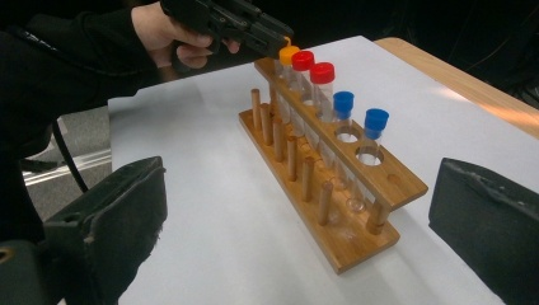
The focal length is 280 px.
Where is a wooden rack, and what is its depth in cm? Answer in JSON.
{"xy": [352, 235], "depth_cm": 25.1}
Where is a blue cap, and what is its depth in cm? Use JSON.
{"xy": [376, 117], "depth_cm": 20.1}
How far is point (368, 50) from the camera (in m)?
0.532
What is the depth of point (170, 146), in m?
0.369
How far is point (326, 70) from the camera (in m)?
0.229
